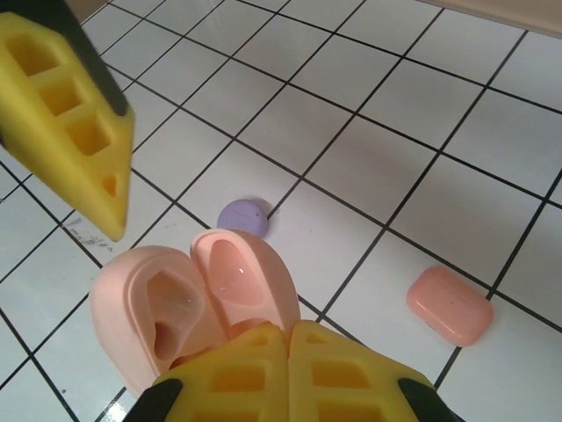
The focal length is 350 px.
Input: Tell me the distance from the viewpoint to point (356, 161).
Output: 0.360 metres
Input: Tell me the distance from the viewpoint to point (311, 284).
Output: 0.312 metres
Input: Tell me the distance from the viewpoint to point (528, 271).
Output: 0.283 metres
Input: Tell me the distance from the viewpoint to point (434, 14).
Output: 0.434 metres
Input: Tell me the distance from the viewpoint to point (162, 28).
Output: 0.530 metres
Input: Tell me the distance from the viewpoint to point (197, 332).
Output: 0.089 metres
